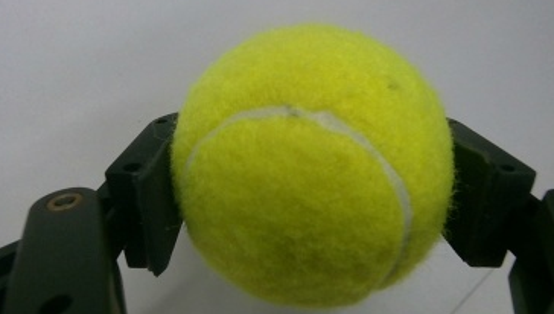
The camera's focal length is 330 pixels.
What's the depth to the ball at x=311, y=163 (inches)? Around 2.4 inches
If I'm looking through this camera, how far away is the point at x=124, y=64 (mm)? Around 150 millimeters
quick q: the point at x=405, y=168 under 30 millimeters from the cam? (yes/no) No
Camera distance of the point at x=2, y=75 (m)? Around 0.138 meters
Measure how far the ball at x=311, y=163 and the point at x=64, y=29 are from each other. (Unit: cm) Around 14.8 centimeters
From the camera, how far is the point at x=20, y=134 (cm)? Around 13.1 centimeters
